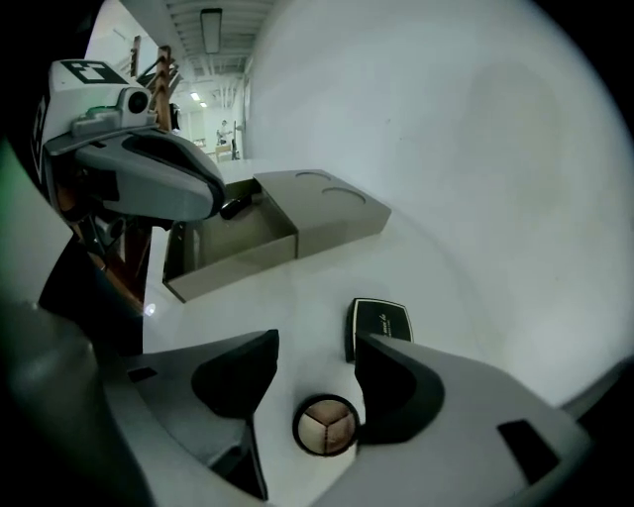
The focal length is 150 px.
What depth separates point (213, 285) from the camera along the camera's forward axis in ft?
0.475

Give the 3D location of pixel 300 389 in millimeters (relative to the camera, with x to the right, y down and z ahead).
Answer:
(-15, 114, 99)

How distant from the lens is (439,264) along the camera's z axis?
0.792 ft

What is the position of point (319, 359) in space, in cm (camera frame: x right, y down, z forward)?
(0.1, 9.7, 12.0)

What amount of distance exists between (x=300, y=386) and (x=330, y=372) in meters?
0.029

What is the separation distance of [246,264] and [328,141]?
0.611 m

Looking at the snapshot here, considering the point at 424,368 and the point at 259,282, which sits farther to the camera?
the point at 259,282

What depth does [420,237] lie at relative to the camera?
295mm

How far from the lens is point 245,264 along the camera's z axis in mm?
155

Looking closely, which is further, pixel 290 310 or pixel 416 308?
pixel 416 308

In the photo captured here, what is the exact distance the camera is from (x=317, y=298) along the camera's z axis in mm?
164

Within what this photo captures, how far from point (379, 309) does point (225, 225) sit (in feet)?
0.865

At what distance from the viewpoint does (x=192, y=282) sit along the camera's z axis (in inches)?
4.92

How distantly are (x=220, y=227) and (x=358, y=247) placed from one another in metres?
0.233

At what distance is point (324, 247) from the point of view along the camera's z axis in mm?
212

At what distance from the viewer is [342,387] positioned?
10.4cm

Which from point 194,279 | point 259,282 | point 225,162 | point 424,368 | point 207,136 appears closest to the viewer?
point 424,368
